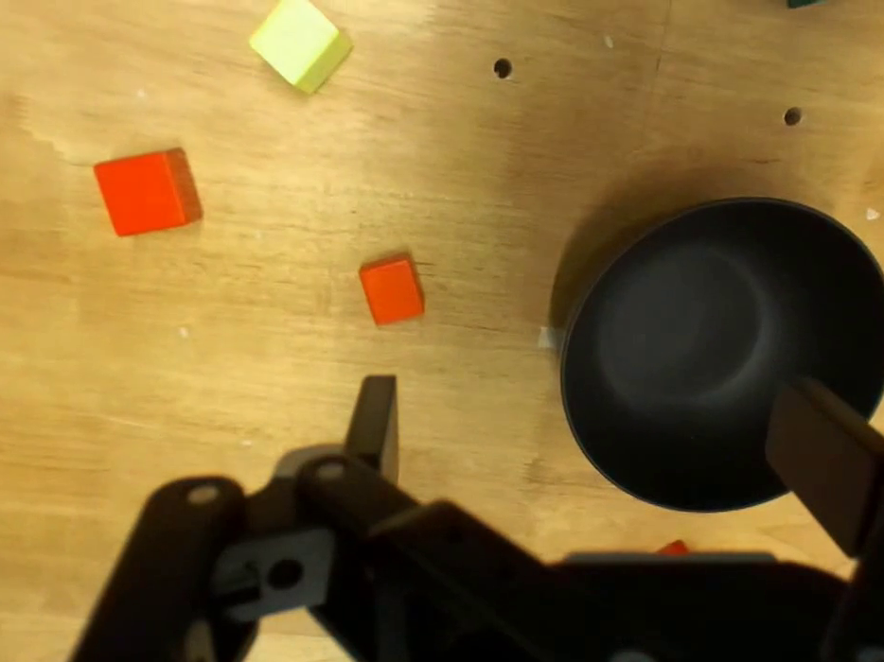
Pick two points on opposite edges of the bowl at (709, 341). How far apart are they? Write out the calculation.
Real span ≈ 17.2 cm
Edge pixels: (597, 469), (855, 235)
Span in the image = √((855 - 597)² + (469 - 235)²) = 348 px
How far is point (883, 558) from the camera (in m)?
0.09
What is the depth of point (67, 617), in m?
0.47
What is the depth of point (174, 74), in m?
0.36
